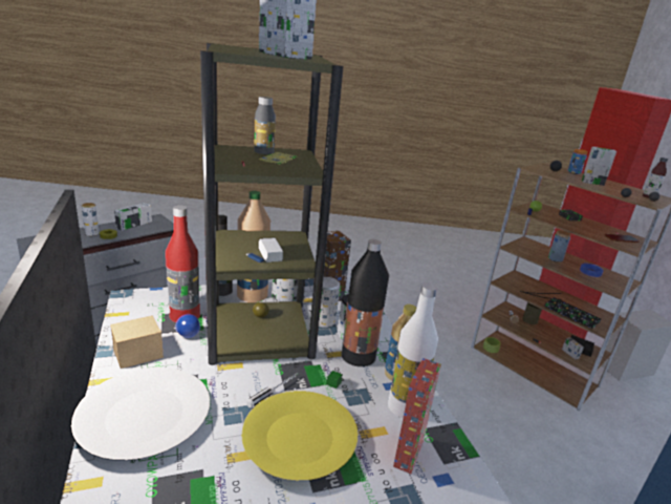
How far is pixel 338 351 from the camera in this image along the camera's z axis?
119.2 cm

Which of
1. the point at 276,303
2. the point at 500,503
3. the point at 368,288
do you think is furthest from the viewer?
the point at 276,303

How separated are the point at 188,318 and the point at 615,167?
2332mm

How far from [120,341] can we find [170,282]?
202mm

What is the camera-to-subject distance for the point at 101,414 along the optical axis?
94.1 centimetres

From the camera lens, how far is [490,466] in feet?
6.551

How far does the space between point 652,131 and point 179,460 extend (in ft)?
8.369

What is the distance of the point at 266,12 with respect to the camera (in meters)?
0.916

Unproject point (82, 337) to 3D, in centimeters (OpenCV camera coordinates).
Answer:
(-64.2, 21.7, 124.7)

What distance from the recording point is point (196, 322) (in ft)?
3.849

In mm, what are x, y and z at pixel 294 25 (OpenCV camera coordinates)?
(-76, -417, 885)

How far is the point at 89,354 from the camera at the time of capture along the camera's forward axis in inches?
52.25

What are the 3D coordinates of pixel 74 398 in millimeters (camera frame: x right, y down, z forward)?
(-606, 341, 1146)

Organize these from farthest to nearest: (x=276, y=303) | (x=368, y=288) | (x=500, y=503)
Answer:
(x=276, y=303) > (x=368, y=288) > (x=500, y=503)

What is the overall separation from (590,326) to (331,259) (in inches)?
62.13

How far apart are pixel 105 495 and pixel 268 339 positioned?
476mm

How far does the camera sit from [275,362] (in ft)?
3.714

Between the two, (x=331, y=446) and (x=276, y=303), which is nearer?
(x=331, y=446)

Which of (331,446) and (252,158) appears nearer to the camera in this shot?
(331,446)

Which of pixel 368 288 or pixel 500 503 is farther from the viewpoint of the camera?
pixel 368 288

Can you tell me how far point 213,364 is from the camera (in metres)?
1.104

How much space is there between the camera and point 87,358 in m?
1.299

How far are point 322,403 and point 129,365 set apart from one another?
0.438 m
